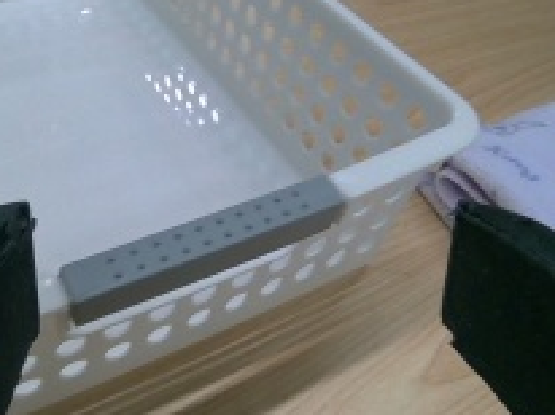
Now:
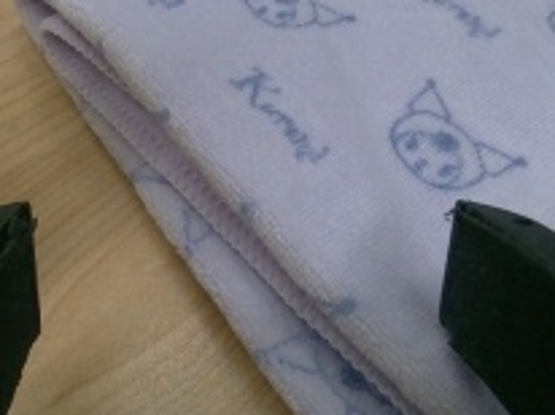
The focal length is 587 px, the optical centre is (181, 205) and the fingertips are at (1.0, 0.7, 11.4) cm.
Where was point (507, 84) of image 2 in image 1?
out of view
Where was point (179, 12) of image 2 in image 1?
[537, 183]
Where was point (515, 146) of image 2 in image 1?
out of view
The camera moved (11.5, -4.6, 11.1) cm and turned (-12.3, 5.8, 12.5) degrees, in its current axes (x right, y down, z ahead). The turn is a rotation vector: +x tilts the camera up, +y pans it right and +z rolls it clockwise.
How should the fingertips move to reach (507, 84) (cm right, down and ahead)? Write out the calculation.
Same point in image 1: out of view, so can't triangulate
Depth: about 13.6 cm
Right of the camera = (x - centre x) * depth / focal length = (507 - 181) * 13.6 / 587 = 7.6 cm
Down from the camera = (y - centre y) * depth / focal length = (84 - 205) * 13.6 / 587 = -2.8 cm
From the fingertips = (right, down, depth) - fingertips = (7.6, -2.8, 13.6) - (1.0, 0.7, 11.4) = (6.6, -3.5, 2.2) cm
Between the fingers? no
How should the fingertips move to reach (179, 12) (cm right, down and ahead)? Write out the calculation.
Same point in image 1: (537, 183)
Lens distortion: small
Without the rotation = (537, 183) rotated by (12.3, -5.8, -12.5) degrees = (448, -11)
Parallax in x = 448 - 179 = 269 px
Pixels from centre = 448 - 181 = 267 px
Depth = (focal length * move right - pixels from centre * move ahead) / parallax = (587 * 11.5 - 267 * 11.1) / 269 = (6750.5 - 2963.7) / 269 = 3786.8 / 269 = 14.1 cm
Right of the camera = (x - centre x) * depth / focal length = (179 - 181) * 14.1 / 587 = 0.0 cm
Down from the camera = (y - centre y) * depth / focal length = (12 - 205) * 14.1 / 587 = -4.6 cm
From the fingertips = (right, down, depth) - fingertips = (0.0, -4.6, 14.1) - (1.0, 0.7, 11.4) = (-1.0, -5.3, 2.7) cm
Between the fingers? no
